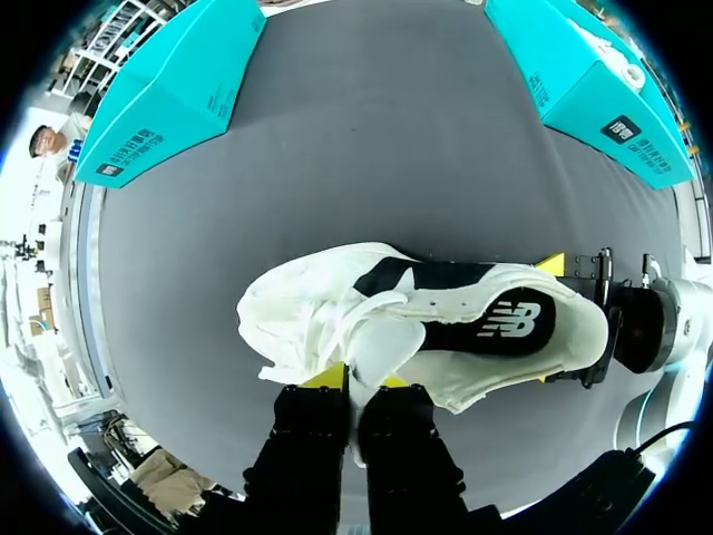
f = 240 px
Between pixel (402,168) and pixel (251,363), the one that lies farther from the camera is pixel (251,363).
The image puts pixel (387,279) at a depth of 6.0 inches.
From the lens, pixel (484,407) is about 8.0 inches away.
